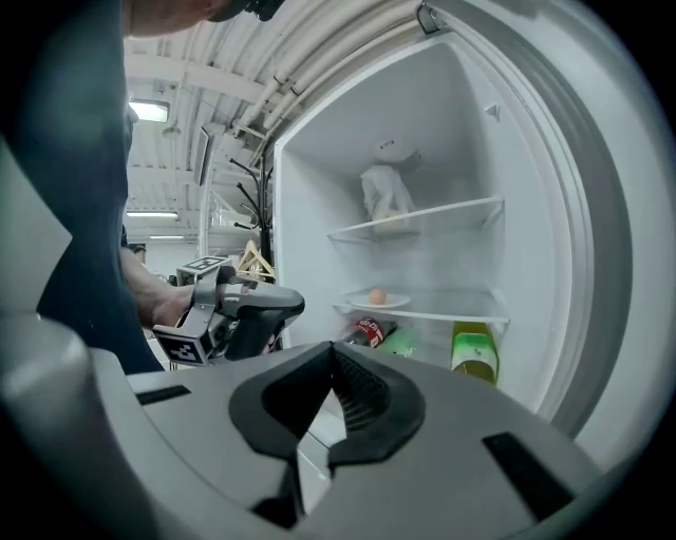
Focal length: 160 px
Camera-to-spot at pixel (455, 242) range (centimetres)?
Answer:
45.7 cm
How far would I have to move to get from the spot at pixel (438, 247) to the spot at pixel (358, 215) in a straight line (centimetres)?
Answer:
30.7 cm
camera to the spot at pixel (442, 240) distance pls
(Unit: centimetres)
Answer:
48.7 cm
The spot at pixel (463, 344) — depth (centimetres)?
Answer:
26.5 cm
